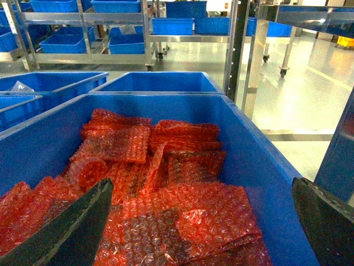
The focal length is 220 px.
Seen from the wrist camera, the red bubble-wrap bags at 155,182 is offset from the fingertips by 1.9 in to the left.
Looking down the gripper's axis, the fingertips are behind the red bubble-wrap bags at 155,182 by 6.9 in.
